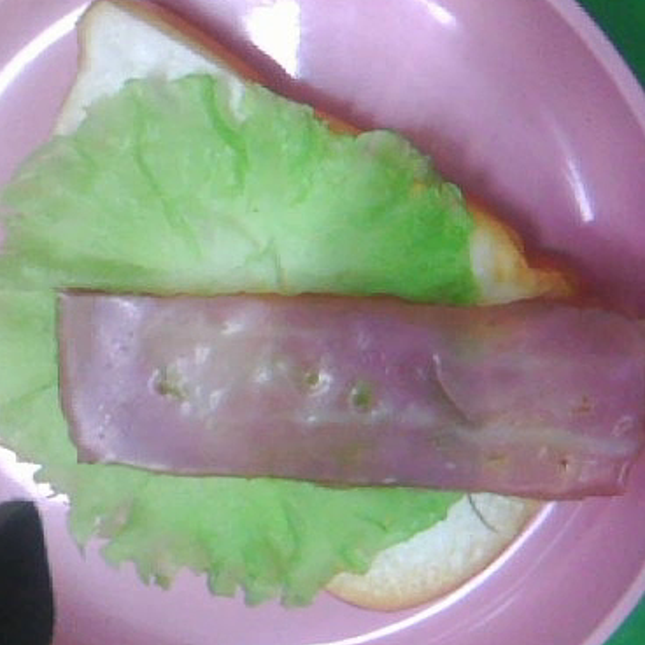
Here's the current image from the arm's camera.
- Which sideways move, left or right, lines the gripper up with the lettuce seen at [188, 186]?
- Left.
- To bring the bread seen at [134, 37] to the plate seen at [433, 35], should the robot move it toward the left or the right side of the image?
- Right.
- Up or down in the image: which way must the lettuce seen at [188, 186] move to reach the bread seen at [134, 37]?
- Up.
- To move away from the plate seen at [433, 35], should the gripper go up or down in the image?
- Down.
